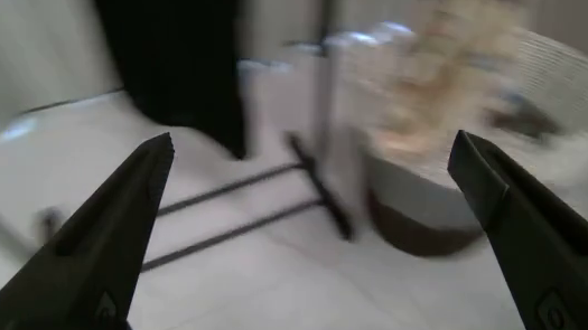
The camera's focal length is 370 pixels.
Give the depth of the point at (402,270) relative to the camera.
About 907 mm

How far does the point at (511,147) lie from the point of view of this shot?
About 588 mm

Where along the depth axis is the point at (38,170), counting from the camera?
About 1080 mm

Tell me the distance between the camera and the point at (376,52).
About 772 mm

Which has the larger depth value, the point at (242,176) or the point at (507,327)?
The point at (242,176)

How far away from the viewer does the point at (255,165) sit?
About 1118 mm

